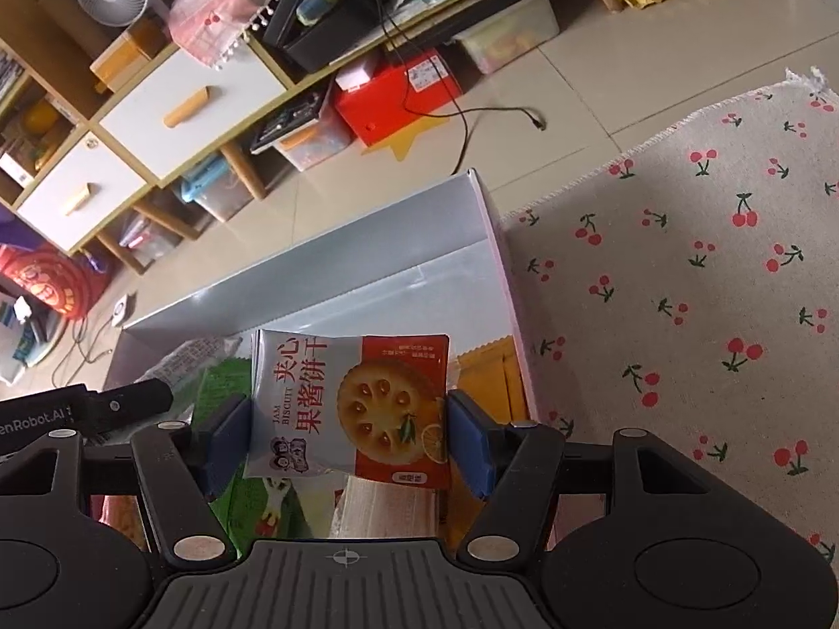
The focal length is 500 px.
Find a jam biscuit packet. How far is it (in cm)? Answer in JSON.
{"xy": [351, 404], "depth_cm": 13.0}
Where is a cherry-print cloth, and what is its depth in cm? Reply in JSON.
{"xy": [701, 289], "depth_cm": 16.2}
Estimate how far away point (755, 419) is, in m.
0.124
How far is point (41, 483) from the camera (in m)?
0.071
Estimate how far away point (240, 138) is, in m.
1.027
